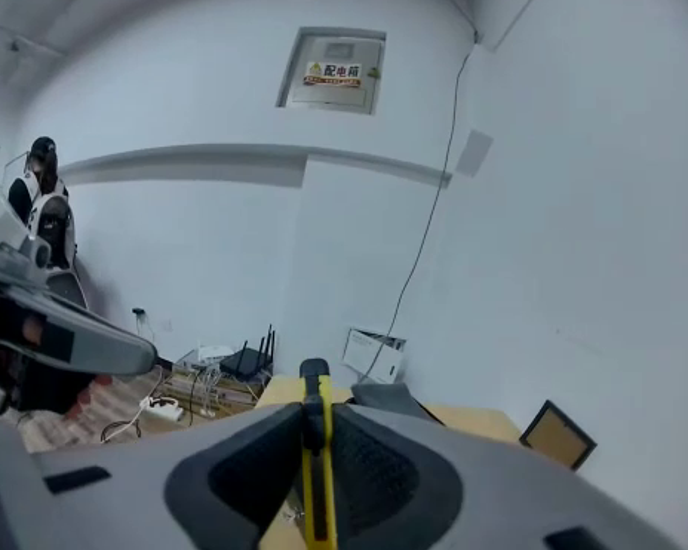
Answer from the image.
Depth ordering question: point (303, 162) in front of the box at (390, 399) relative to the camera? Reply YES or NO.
NO

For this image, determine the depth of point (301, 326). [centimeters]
Point (301, 326) sits about 106.2 cm away.

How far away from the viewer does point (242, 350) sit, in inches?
About 41.4 in.

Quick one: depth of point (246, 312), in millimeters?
1138 mm.

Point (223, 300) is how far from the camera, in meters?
It's about 1.137 m away.

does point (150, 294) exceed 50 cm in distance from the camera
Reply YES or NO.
YES

